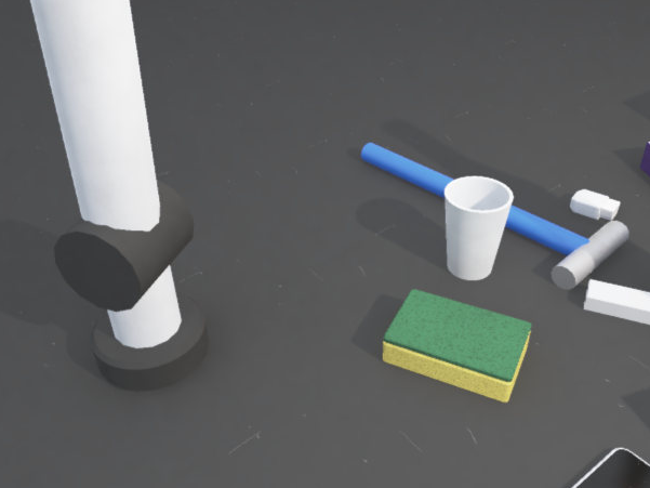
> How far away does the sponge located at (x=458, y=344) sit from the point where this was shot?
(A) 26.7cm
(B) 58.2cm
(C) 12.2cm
(B)
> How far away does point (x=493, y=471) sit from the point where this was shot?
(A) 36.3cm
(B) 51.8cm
(B)
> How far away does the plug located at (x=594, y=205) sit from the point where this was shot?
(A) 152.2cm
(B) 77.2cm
(B)
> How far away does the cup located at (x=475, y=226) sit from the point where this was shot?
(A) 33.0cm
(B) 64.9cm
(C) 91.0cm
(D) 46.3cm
(B)
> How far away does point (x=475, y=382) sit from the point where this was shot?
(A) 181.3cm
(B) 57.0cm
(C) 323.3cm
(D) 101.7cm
(B)
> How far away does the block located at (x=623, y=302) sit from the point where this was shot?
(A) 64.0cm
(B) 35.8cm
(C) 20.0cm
(A)
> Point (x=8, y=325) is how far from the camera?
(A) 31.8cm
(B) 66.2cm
(B)
